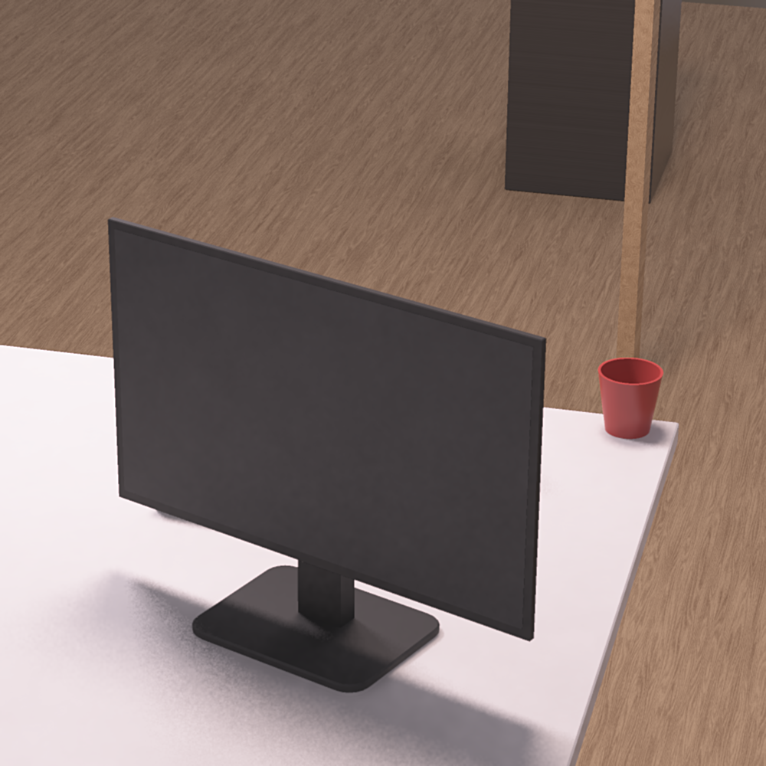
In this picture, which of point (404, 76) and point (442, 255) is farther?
point (404, 76)

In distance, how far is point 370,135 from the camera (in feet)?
20.37

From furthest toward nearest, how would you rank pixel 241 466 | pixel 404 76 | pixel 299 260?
pixel 404 76
pixel 299 260
pixel 241 466

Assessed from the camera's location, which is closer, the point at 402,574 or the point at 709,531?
the point at 402,574

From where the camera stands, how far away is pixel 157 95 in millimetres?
6473

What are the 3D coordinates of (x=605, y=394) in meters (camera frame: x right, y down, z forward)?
(0.267, 0.014, 2.994)

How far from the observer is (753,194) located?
586.1 centimetres

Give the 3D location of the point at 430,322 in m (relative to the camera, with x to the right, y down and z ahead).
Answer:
(0.045, -0.058, 2.358)

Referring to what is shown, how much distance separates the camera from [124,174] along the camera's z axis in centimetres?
594.1

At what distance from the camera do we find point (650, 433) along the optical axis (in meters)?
3.02

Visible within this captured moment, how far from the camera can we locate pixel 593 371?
4.96 metres

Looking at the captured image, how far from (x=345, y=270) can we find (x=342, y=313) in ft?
9.86

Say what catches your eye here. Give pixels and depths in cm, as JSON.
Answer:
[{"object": "monitor", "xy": [328, 450], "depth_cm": 249.1}]

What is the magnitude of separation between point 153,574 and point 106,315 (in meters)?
2.52

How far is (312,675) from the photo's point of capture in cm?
250.0

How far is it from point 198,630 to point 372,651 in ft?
0.61

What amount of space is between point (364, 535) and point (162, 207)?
332.8 centimetres

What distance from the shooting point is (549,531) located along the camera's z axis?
279.5 centimetres
